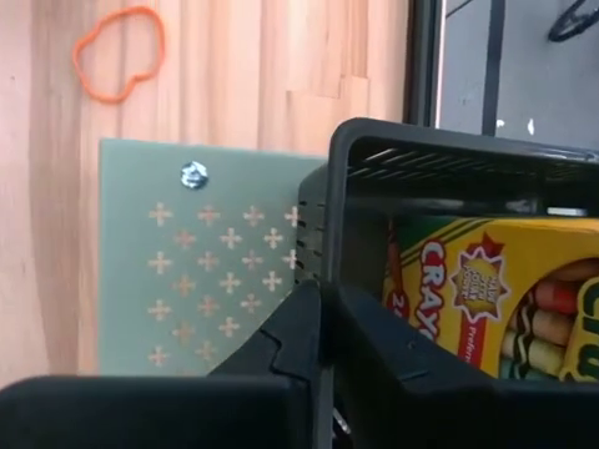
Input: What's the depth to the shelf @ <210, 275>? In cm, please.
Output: It's about 14.0 centimeters away.
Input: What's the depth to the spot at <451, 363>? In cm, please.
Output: It's about 6.3 centimeters away.
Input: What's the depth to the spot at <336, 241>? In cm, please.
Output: It's about 11.0 centimeters away.
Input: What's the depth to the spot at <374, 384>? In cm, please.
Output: It's about 7.0 centimeters away.
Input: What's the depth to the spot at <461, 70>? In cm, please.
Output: It's about 147.4 centimeters away.
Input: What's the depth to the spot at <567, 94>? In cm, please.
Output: It's about 171.8 centimeters away.
